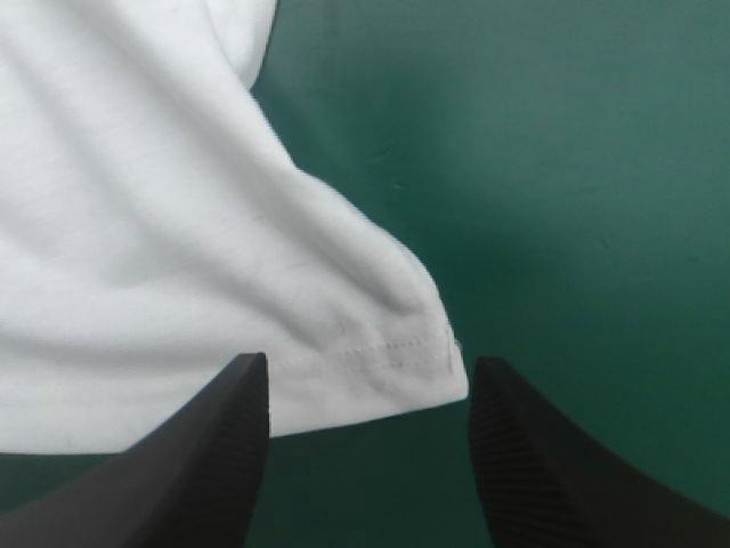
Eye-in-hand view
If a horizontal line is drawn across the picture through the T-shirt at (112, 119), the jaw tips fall below it.
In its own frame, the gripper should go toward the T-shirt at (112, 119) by 67mm left and 52mm up.
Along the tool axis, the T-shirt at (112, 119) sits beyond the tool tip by 47mm.
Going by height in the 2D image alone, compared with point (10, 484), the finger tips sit higher.
